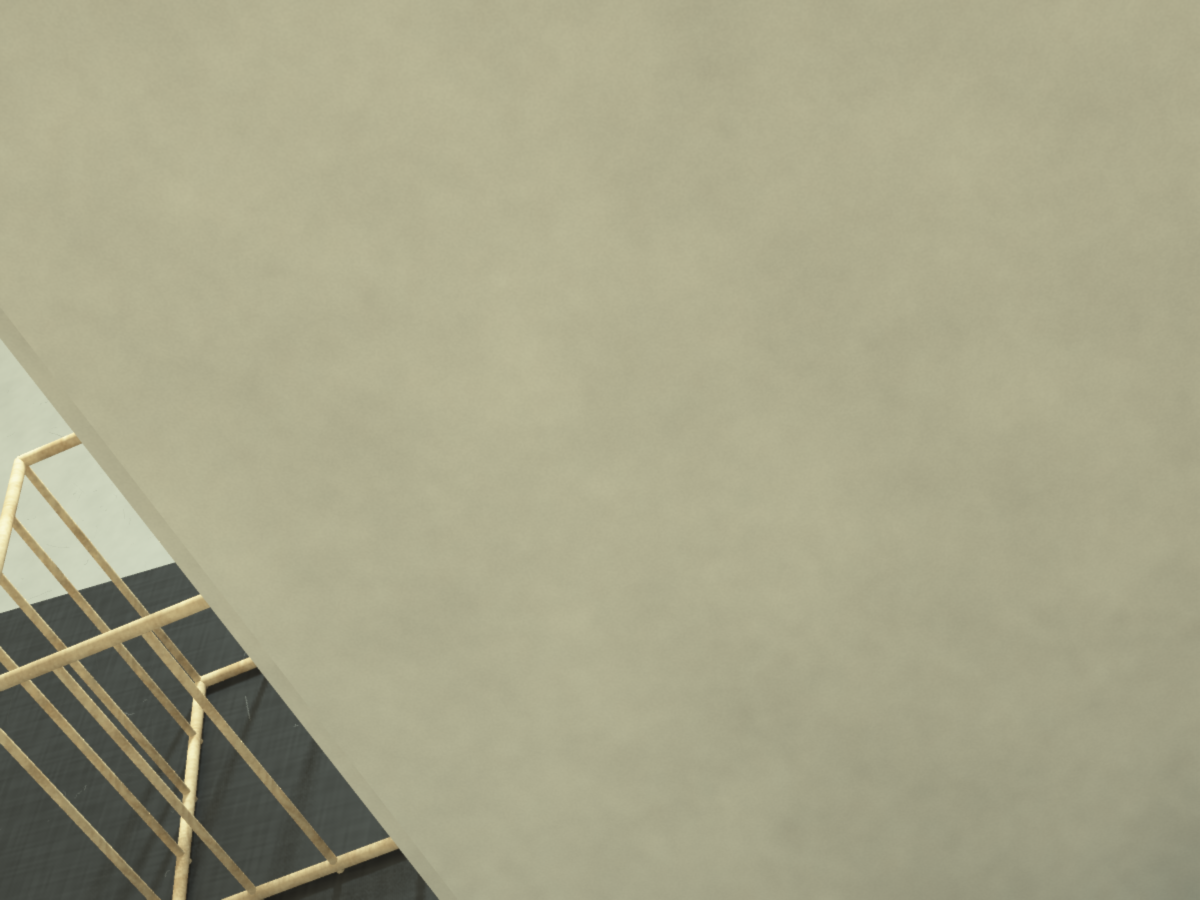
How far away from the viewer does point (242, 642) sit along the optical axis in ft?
1.864

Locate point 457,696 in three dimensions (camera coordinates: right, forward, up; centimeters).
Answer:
(-4.3, 57.7, -7.4)

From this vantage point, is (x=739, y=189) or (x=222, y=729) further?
(x=222, y=729)

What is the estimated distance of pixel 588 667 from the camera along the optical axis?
569 millimetres

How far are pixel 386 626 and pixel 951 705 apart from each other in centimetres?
17.2

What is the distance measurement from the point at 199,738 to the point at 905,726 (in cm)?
67.2

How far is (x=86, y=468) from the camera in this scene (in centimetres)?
275.2

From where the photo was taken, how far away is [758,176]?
45.9 cm

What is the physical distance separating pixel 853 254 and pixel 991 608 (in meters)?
0.132

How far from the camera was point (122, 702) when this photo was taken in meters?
1.227

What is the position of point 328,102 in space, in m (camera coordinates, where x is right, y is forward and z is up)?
(-0.063, 0.447, 0.081)

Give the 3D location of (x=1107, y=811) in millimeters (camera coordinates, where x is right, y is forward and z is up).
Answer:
(162, 610, -115)

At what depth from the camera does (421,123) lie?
1.478 feet

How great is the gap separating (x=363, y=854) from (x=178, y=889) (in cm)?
11.7

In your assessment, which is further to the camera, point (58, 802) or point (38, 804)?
point (38, 804)

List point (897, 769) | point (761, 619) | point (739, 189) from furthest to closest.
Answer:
point (897, 769), point (761, 619), point (739, 189)

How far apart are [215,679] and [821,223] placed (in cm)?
80.9

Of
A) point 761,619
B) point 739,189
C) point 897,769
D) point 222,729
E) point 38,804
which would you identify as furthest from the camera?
point 38,804

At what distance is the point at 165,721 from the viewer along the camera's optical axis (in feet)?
3.919

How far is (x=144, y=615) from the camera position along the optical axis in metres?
1.159

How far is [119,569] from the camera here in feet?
8.282

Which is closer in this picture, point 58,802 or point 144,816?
point 58,802

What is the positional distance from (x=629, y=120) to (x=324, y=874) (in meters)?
0.677
